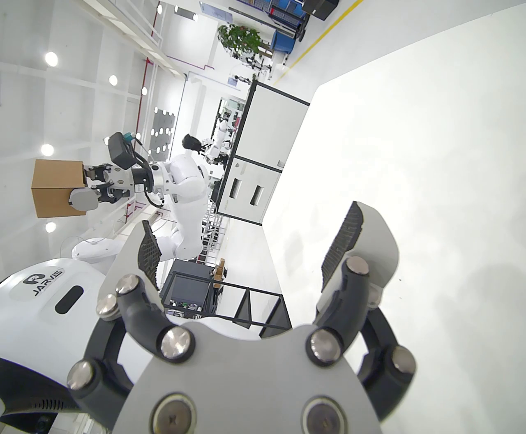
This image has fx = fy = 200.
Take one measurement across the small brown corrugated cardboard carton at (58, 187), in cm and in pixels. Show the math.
Physical size ≈ 11.2 cm
Edges: (58, 160), (59, 216)
Apparent size = sqrt((59 - 58)^2 + (216 - 160)^2) = 56 px
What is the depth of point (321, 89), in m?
0.685
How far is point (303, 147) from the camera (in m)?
0.690
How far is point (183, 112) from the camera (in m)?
5.880
